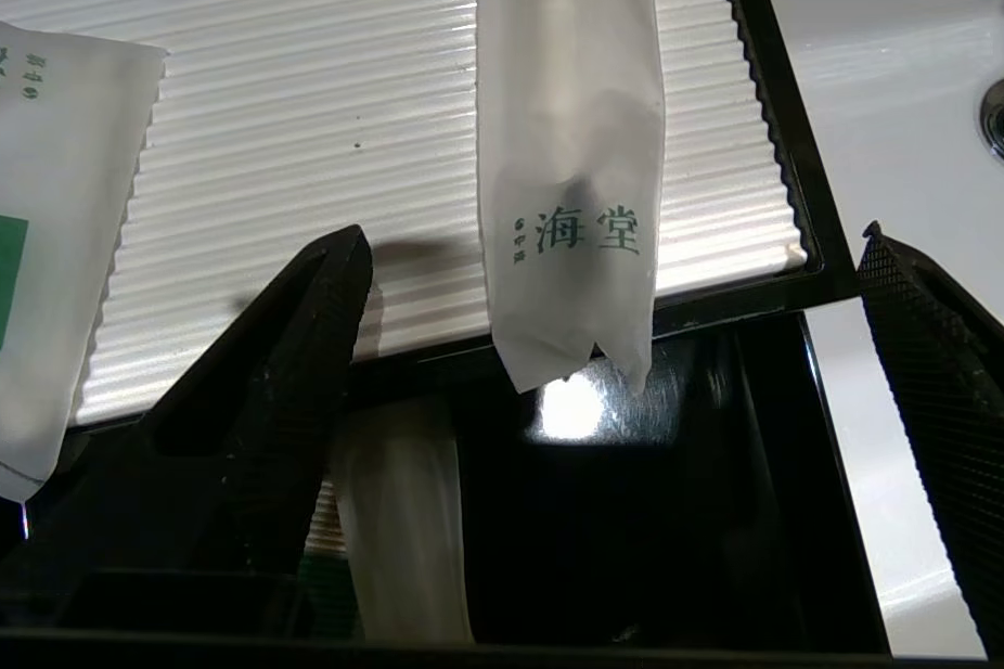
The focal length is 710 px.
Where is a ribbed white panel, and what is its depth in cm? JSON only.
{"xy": [296, 51], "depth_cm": 15.2}
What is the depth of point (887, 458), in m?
0.323
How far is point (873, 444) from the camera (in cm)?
32.5
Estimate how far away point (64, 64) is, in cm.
13.2
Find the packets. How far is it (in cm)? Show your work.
Location: (566, 139)
Edges: (477, 140), (664, 139)
Span in the image = √((664 - 477)² + (140 - 139)²) = 187 px
Real span ≈ 3.8 cm
Depth = focal length × real span / span in the image = 710 × 3.8 / 187 = 14.4 cm
